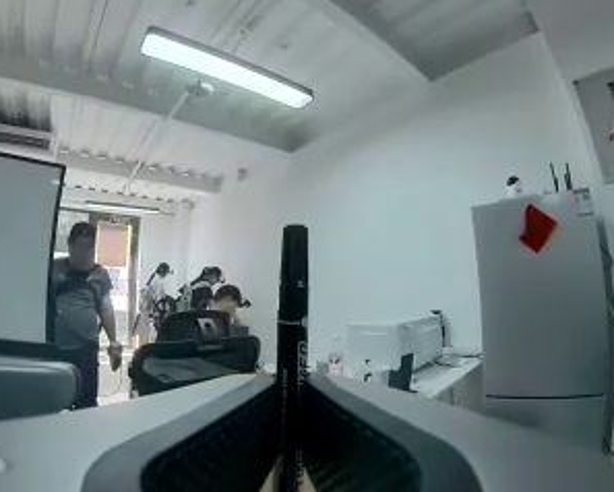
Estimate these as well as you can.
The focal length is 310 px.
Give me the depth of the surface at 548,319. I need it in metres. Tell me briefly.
Looking through the camera, the surface at 548,319 is about 1.04m away.
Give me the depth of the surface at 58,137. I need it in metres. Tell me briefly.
Looking through the camera, the surface at 58,137 is about 2.82m away.
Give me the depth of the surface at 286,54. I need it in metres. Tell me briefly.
Looking through the camera, the surface at 286,54 is about 2.02m away.
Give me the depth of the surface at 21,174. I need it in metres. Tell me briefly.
Looking through the camera, the surface at 21,174 is about 0.95m away.
